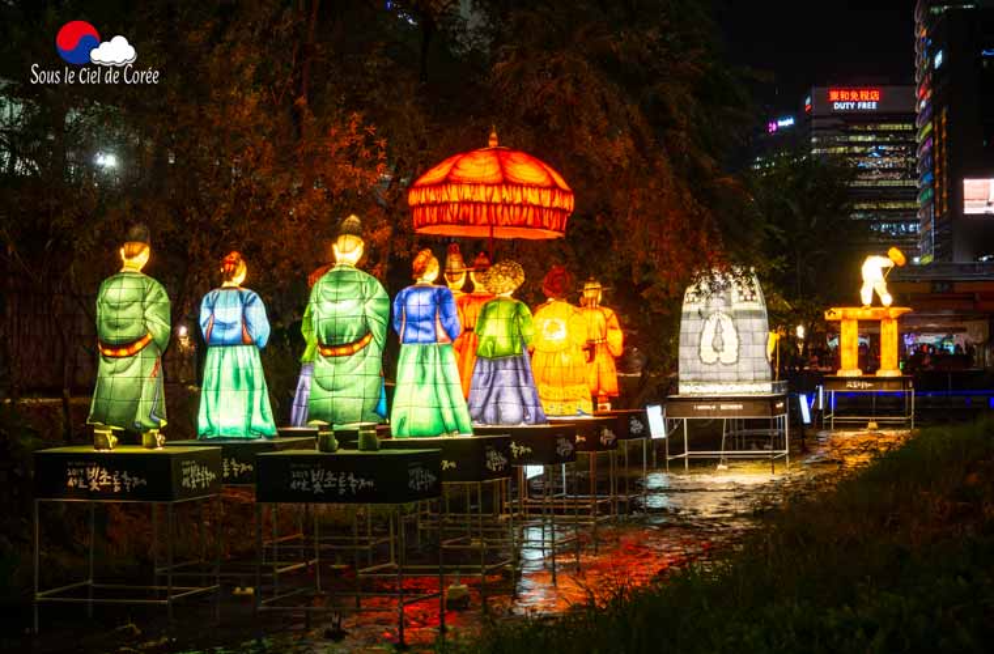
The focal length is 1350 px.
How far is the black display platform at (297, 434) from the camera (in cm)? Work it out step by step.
Opposite edges: (277, 430), (317, 433)
Physical size ~ 35.1 cm
Size in the image = sqrt((317 - 277)**2 + (433 - 430)**2) = 40 px
Distance from the camera = focal length * physical size / size in the image = 1350 * 35.1 / 40 = 1184.6 cm
